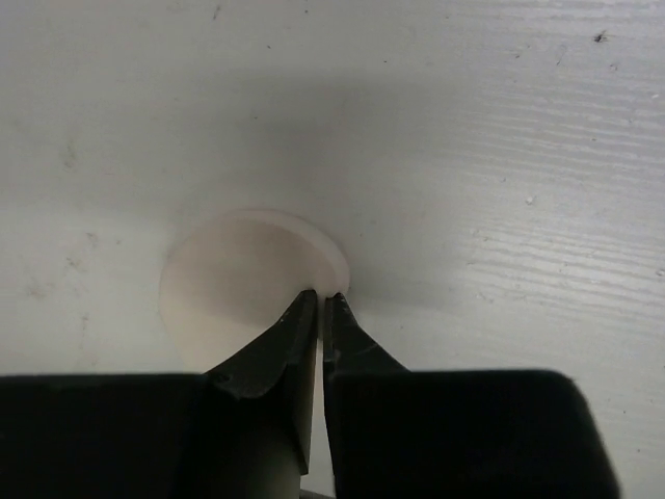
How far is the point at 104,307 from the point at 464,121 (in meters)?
0.177

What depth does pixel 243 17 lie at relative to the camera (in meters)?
0.125

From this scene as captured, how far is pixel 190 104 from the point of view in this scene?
0.141m

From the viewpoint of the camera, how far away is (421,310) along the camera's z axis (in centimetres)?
15.3

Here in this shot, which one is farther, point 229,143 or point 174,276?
point 174,276

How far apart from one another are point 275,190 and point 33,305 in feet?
0.494

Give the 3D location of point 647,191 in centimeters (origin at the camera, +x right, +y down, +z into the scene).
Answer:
(9.3, -1.9, 11.9)

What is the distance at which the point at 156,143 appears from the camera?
0.150m

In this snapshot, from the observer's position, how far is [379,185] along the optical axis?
0.451 feet

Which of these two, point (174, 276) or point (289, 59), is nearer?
point (289, 59)

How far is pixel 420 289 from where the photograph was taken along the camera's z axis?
0.150 m

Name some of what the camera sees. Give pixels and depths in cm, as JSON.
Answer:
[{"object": "cream round puff", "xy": [234, 281], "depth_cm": 15.6}]

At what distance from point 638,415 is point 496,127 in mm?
121

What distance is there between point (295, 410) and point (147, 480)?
0.055 meters

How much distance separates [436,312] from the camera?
152 mm

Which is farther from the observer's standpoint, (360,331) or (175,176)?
(175,176)

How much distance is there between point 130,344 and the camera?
0.651ft

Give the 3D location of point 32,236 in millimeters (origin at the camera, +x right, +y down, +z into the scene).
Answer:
(-139, -9, 184)
